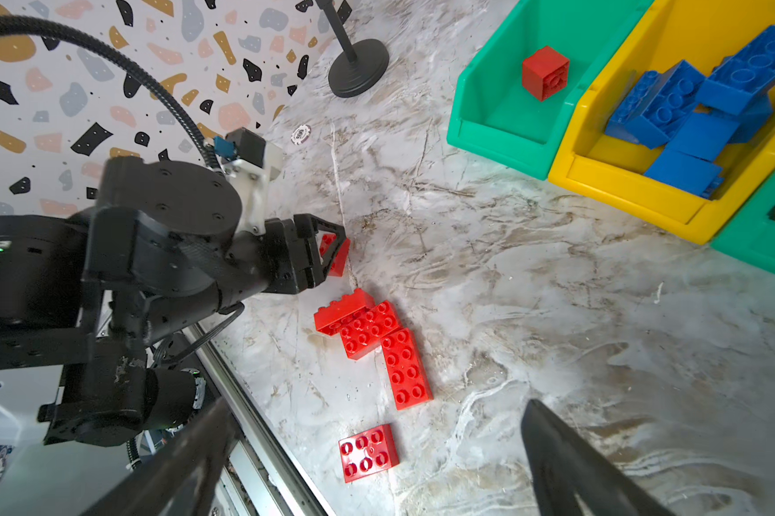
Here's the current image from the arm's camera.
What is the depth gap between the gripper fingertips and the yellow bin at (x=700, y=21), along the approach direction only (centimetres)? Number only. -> 25.2
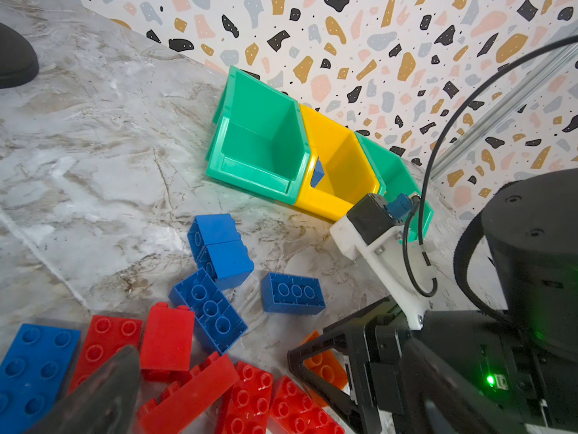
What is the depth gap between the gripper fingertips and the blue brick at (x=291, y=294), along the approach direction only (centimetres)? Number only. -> 13.5
